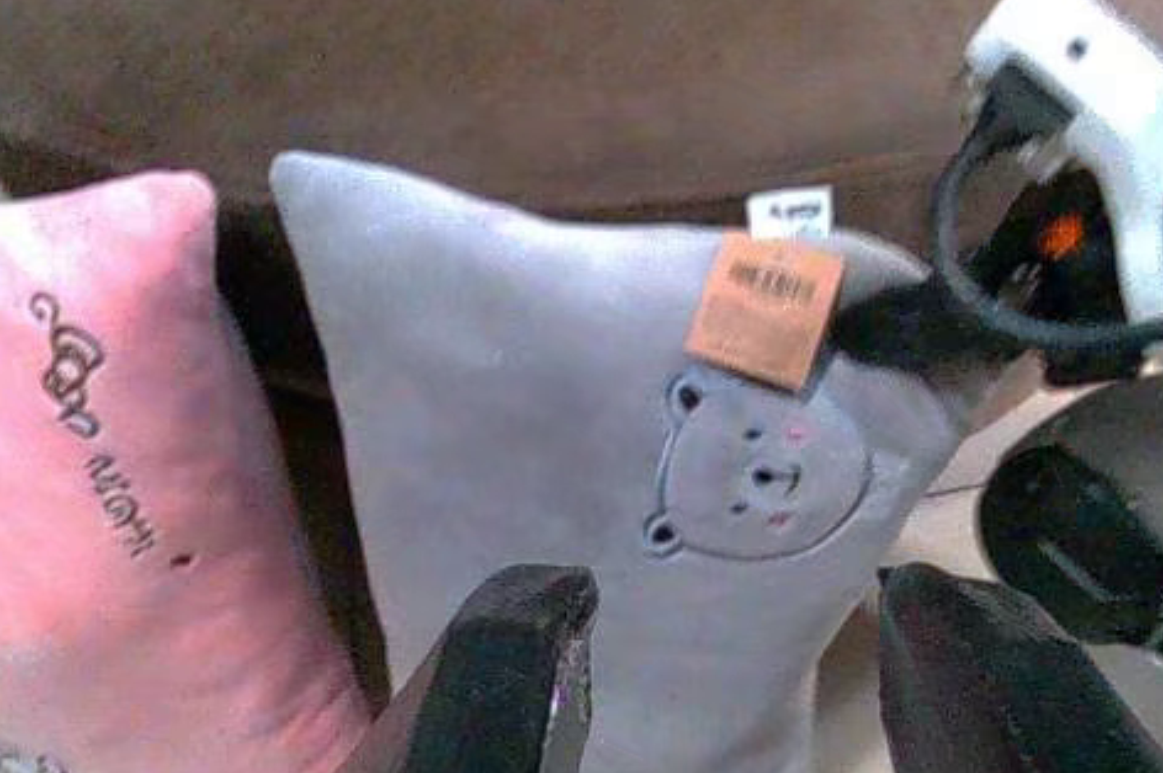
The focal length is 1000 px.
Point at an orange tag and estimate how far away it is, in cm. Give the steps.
Position in the image: (760, 321)
Edge pixels: (743, 373), (787, 243)
Size in the image = √((787 - 743)² + (373 - 243)²) = 137 px
True size ≈ 4.7 cm
Depth = focal length · true size / size in the image = 1000 · 4.7 / 137 = 34.3 cm
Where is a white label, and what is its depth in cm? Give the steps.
Position in the image: (787, 212)
Edge pixels: (747, 211), (831, 211)
Size in the image = 831 - 747 = 84 px
True size ≈ 2.9 cm
Depth = focal length · true size / size in the image = 1000 · 2.9 / 84 = 34.5 cm
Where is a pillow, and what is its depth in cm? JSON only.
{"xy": [82, 562], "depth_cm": 43.6}
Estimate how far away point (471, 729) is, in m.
0.067
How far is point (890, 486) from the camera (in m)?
0.365
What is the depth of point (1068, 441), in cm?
39.6
